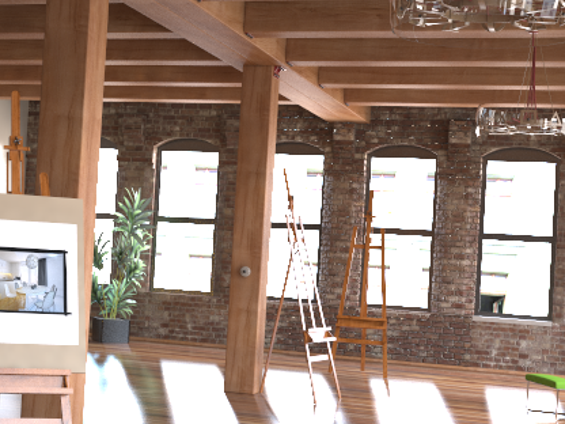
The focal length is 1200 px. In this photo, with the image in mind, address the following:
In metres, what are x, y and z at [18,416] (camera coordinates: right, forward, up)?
(-1.96, 8.78, -1.52)

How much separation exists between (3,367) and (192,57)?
5976 millimetres

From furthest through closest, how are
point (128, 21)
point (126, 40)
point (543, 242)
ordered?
1. point (543, 242)
2. point (126, 40)
3. point (128, 21)

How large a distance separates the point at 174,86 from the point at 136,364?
11.7ft

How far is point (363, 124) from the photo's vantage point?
52.6 feet

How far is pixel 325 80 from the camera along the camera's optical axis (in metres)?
12.7

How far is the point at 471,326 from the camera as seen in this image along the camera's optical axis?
51.3ft

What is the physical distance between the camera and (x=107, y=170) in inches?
672

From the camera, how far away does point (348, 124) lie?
15875 millimetres

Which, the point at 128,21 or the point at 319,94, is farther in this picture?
the point at 319,94

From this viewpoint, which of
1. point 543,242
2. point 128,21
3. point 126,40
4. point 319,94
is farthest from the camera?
point 543,242

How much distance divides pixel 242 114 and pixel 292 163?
507 cm

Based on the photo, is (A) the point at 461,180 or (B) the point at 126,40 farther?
(A) the point at 461,180

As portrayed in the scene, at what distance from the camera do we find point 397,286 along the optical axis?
1601 cm

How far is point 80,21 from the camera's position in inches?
279

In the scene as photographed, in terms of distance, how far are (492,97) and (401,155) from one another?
8.06ft

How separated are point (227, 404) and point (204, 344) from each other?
6.01 metres

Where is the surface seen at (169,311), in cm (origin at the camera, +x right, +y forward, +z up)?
(-157, 1656, -138)

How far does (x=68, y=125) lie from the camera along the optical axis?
7068 millimetres

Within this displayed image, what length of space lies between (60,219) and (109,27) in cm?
413

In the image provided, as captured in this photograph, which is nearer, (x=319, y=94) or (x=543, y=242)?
(x=319, y=94)

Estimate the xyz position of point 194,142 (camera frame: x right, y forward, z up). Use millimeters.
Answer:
(-1222, 16739, 974)

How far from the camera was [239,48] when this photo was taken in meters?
10.5
